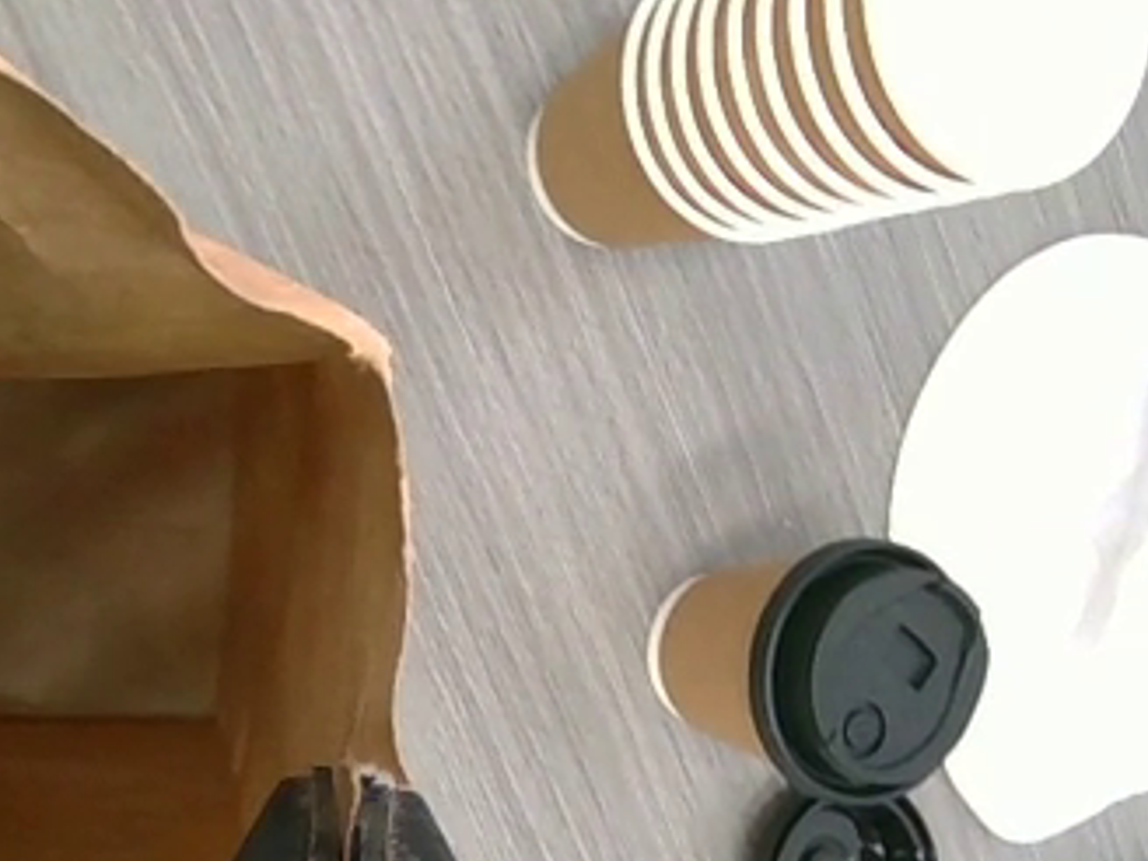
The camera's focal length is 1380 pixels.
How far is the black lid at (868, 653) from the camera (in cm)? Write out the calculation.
Actual size ≈ 8.4 cm
Edge pixels: (868, 540), (868, 799)
Size in the image = 799 - 540 = 259 px
Depth = focal length · actual size / size in the image = 1380 · 8.4 / 259 = 44.8 cm
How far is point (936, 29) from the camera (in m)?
0.315
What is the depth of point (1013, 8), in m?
0.320
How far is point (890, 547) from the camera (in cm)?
44.9
